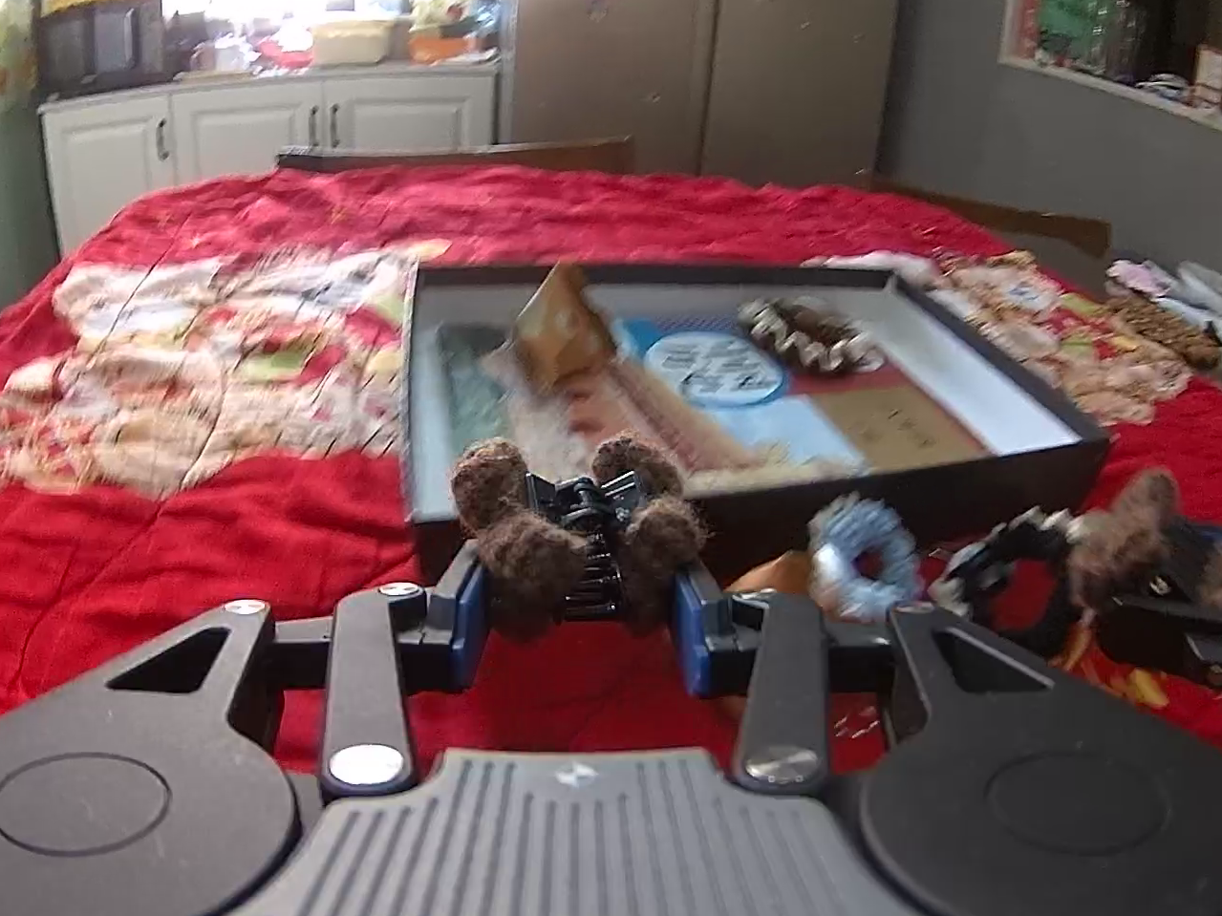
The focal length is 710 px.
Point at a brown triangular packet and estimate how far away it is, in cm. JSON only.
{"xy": [563, 336], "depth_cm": 33.9}
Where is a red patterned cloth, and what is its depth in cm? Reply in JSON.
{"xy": [138, 470], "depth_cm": 27.3}
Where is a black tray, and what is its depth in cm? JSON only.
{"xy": [1093, 441], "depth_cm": 26.7}
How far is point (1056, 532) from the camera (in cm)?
21.9
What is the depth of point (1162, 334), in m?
0.54
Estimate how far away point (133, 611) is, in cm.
20.8
